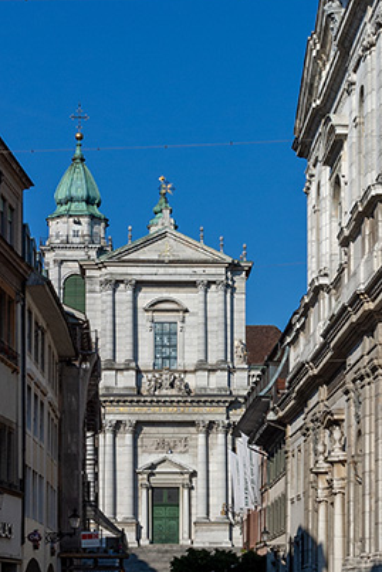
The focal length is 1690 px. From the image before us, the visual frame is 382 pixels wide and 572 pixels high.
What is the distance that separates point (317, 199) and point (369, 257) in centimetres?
1368

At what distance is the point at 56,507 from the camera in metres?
59.0

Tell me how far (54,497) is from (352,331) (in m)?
17.6

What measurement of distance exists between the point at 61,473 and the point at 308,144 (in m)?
14.8

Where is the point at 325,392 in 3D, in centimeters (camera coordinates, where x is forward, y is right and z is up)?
(5364, 428, -338)

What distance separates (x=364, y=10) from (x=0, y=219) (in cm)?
1101

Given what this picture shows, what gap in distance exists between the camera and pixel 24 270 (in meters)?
46.0

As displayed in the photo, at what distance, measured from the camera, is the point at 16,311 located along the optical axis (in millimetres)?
46409

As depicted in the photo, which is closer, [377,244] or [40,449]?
[377,244]

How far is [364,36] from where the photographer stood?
44435 millimetres

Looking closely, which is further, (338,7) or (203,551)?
(203,551)

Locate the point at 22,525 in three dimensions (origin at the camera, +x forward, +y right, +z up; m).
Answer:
(45.60, -4.54, -6.45)

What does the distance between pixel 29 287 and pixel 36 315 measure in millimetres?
4348

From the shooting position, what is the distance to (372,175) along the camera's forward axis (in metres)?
42.9

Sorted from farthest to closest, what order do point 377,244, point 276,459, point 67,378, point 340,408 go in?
point 276,459, point 67,378, point 340,408, point 377,244

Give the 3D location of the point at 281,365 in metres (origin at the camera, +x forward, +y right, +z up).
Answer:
(70.90, 3.81, -3.33)

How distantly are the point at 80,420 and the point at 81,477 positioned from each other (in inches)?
83.8

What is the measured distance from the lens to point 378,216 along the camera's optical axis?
41.7 meters

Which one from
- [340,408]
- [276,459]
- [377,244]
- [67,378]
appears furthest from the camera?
[276,459]

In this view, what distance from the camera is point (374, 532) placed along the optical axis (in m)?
41.9

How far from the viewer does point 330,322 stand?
161 ft

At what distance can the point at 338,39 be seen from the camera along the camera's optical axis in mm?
48096
